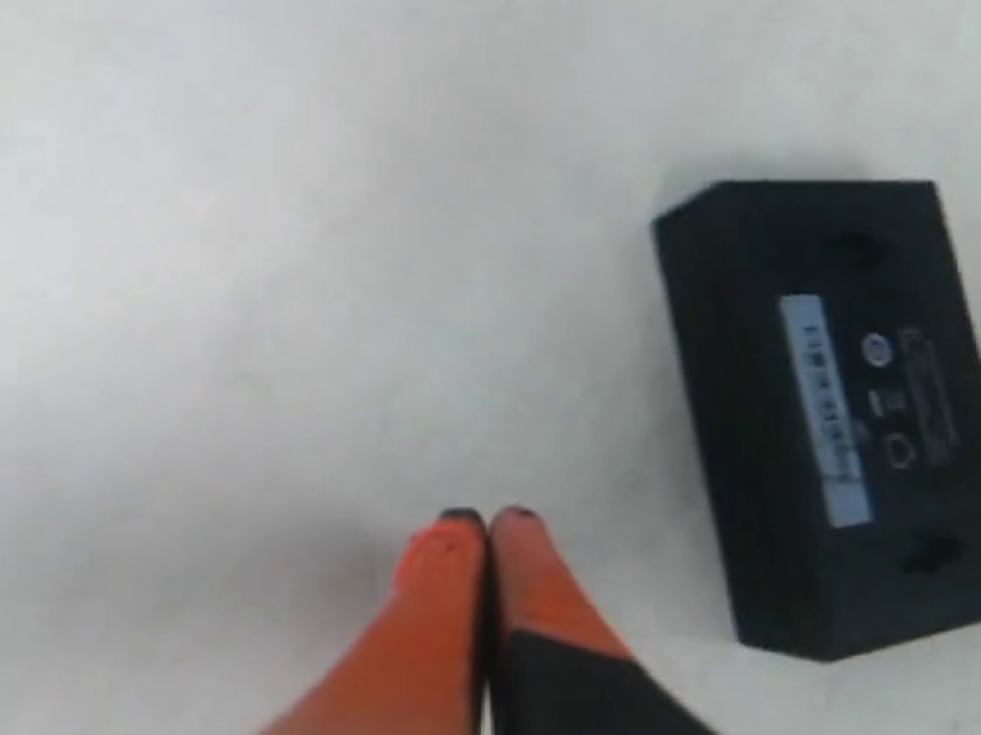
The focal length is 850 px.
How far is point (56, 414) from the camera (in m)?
0.123
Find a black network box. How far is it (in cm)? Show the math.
Location: (862, 499)
Edge pixels: (795, 183), (893, 642)
Apparent size = sqrt((893 - 795)**2 + (642 - 183)**2) = 469 px
Real size ~ 8.0 cm
Depth = focal length * real size / apparent size = 850 * 8.0 / 469 = 14.5 cm
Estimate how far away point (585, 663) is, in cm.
7.9
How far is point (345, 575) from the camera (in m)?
0.135
